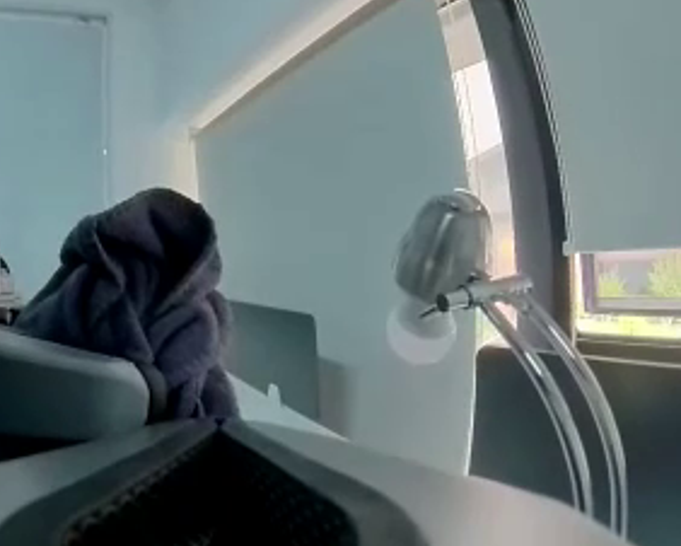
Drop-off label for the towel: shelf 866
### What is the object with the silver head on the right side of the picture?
A lamp.

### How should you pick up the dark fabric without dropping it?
Pinch a thick fold firmly, then lift slowly.

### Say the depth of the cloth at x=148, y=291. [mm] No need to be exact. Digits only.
110

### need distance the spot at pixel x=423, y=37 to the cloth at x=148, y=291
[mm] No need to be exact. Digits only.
821

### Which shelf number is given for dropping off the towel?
Shelf 866.

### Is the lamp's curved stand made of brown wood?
No, it's shiny silver metal.

